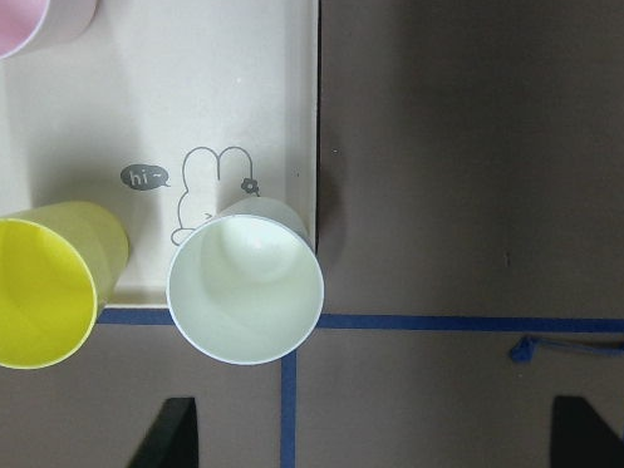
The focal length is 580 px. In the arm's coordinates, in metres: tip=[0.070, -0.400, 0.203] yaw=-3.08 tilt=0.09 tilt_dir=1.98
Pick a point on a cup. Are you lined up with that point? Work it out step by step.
Cup: at (25, 279)
Spot straight below the gripper: (346, 226)
Offset right in the picture ≈ -0.183 m
Offset up in the picture ≈ -0.017 m
Picture right, in the arm's axes = (cos(yaw), sin(yaw)) = (cos(-3.08), sin(-3.08)) = (-0.998, -0.062)
Picture up, in the arm's axes = (-sin(yaw), cos(yaw)) = (0.062, -0.998)
Move = offset right × picture right + offset up × picture up = -0.183 × (-0.998, -0.062) + (-0.017) × (0.062, -0.998) = (0.182, 0.028) m
Goal = tip + move = (0.070, -0.400) + (0.182, 0.028) = (0.252, -0.372) m
Distance to move = √(0.182² + 0.028²) = 0.184 m
Lined up (within 0.02 m)? 0.184 ≥ 0.02, so no
